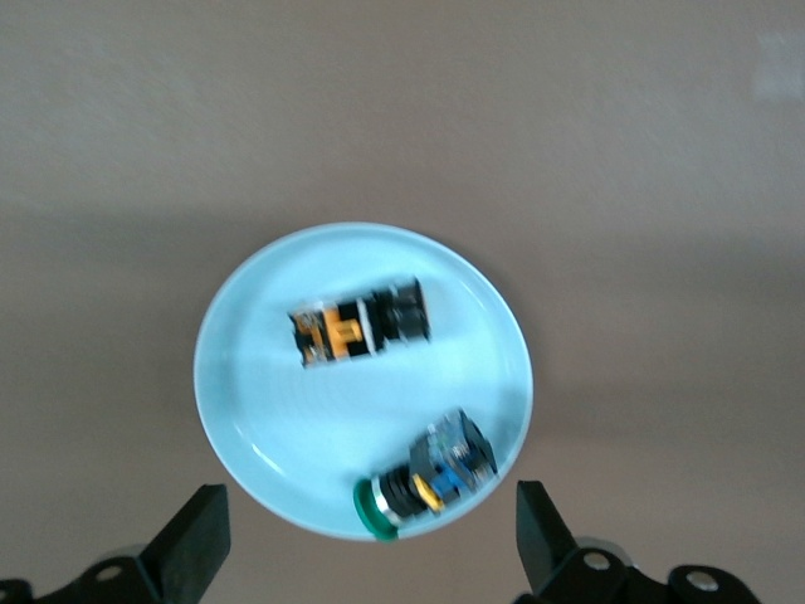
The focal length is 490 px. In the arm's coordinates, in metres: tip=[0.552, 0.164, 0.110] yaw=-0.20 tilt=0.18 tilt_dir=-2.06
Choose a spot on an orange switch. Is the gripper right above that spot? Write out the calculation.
Orange switch: at (354, 327)
Spot straight below the gripper: (399, 362)
Offset right in the image ≈ -0.020 m
Offset up in the image ≈ 0.033 m
Image right, in the arm's axes = (cos(yaw), sin(yaw)) = (cos(-0.20), sin(-0.20)) = (0.980, -0.199)
Image up, in the arm's axes = (-sin(yaw), cos(yaw)) = (0.199, 0.980)
Move = offset right × image right + offset up × image up = -0.020 × (0.980, -0.199) + 0.033 × (0.199, 0.980) = (-0.013, 0.036) m
New position = tip + move = (0.552, 0.164) + (-0.013, 0.036) = (0.539, 0.200) m
Distance to move = √((-0.013)² + 0.036²) = 0.038 m
Lined up (within 0.02 m)? 0.038 ≥ 0.02, so no
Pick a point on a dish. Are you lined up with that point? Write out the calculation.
Dish: at (263, 403)
Spot straight below the gripper: (399, 362)
Offset right in the image ≈ -0.082 m
Offset up in the image ≈ -0.026 m
Image right, in the arm's axes = (cos(yaw), sin(yaw)) = (cos(-0.20), sin(-0.20)) = (0.980, -0.199)
Image up, in the arm's axes = (-sin(yaw), cos(yaw)) = (0.199, 0.980)
Move = offset right × image right + offset up × image up = -0.082 × (0.980, -0.199) + (-0.026) × (0.199, 0.980) = (-0.086, -0.009) m
New position = tip + move = (0.552, 0.164) + (-0.086, -0.009) = (0.466, 0.155) m
Distance to move = √((-0.086)² + (-0.009)²) = 0.086 m
Lined up (within 0.02 m)? 0.086 ≥ 0.02, so no
